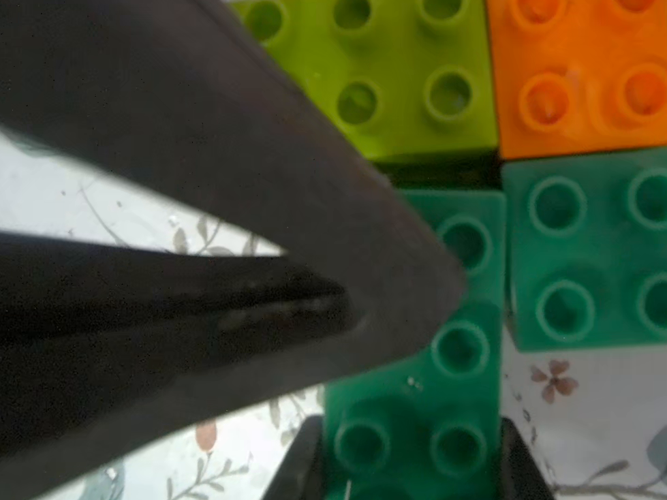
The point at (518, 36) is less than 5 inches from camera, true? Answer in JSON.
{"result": true}
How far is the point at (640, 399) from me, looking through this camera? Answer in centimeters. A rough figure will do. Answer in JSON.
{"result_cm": 11}
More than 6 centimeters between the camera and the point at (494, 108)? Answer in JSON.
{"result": true}
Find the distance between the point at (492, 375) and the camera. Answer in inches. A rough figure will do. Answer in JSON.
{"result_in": 3}
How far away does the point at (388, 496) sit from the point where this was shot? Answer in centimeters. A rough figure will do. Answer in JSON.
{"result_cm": 9}
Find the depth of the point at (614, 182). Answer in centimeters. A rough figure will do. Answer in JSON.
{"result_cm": 8}
